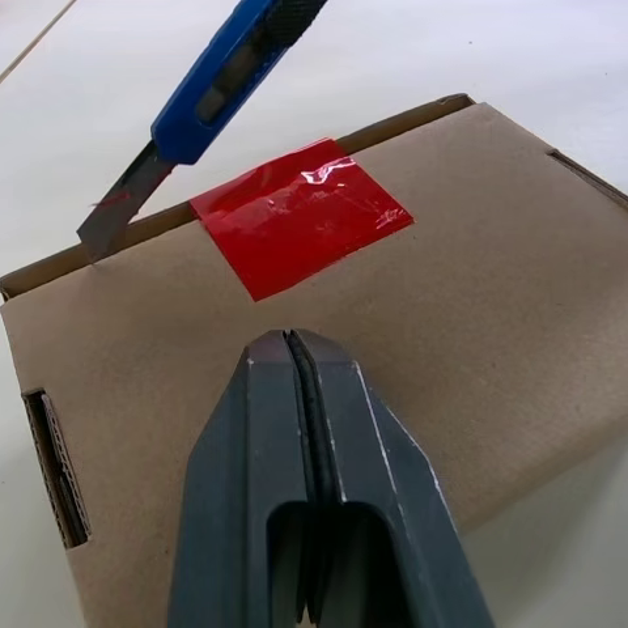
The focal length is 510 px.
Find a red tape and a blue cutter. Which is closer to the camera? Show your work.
Red tape: pixel (300, 215), depth ~ 12.7 cm
Blue cutter: pixel (226, 72), depth ~ 10.5 cm
Compare the depths: 10.5 < 12.7
Closer: blue cutter
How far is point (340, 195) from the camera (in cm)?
13.0
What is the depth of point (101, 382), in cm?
10.8
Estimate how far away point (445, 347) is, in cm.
10.8
